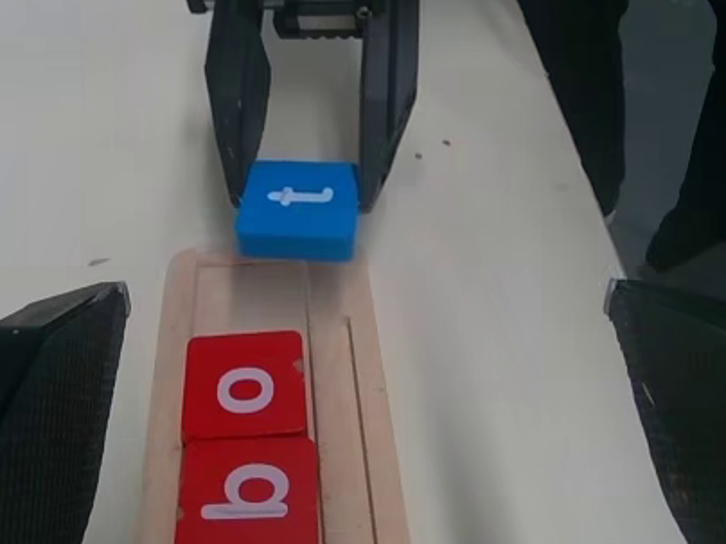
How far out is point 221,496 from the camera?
156 millimetres

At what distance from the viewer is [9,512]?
6.5cm

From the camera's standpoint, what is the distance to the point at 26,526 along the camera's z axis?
0.223 feet

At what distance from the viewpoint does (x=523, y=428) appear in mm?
181

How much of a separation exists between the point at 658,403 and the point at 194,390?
0.113m

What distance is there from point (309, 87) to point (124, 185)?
8.6 centimetres

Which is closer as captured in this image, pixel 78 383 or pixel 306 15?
pixel 78 383

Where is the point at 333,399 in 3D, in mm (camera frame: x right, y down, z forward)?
(-8, 32, 181)

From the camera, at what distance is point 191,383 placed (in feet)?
0.578

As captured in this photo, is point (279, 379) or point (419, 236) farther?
point (419, 236)

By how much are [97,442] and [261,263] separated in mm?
127

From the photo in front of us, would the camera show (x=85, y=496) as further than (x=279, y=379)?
No

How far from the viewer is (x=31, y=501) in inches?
2.73

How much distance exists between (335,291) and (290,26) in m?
0.087

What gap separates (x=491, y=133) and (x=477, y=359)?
10.2 cm

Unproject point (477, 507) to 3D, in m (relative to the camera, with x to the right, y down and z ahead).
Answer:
(0.026, 0.054, 0.167)

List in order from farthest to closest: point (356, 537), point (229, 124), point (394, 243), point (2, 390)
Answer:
point (394, 243)
point (229, 124)
point (356, 537)
point (2, 390)

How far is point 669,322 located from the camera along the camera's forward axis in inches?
3.59

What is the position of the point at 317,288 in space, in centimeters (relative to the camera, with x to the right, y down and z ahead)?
(-1.4, 0.5, 20.7)

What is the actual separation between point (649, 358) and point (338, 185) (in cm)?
11.1

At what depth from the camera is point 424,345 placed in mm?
199

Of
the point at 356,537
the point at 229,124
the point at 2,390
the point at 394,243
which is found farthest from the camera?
the point at 394,243

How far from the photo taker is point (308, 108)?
0.275m
